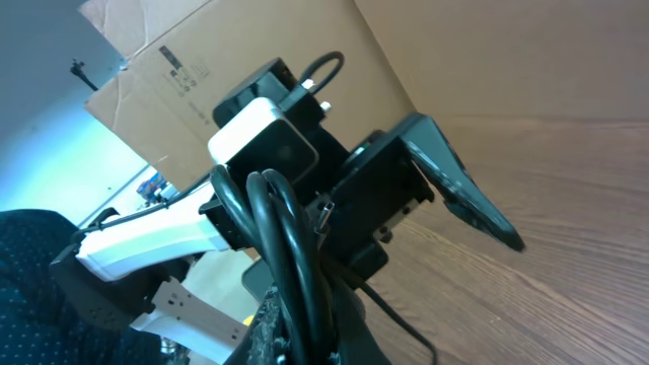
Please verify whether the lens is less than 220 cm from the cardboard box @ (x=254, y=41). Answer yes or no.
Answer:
yes
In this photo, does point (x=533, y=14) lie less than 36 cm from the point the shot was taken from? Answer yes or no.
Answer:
no
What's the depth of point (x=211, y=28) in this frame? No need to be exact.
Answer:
Around 95 cm.
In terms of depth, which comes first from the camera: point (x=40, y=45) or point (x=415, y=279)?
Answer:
Looks like point (x=415, y=279).
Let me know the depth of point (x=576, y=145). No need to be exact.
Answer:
Its depth is about 66 cm.
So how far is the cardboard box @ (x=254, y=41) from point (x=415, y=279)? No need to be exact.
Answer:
My estimate is 81 cm.
